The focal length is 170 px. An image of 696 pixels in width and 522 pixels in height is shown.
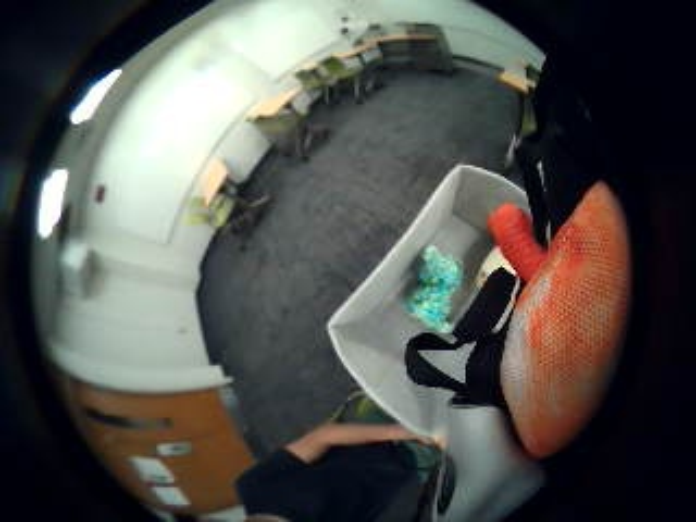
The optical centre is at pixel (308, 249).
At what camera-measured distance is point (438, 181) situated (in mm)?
1009

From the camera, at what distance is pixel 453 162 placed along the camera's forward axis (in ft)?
3.143

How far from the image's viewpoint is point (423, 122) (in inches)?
47.04

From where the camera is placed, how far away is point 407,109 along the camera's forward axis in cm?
133.9

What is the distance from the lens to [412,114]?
50.83 inches
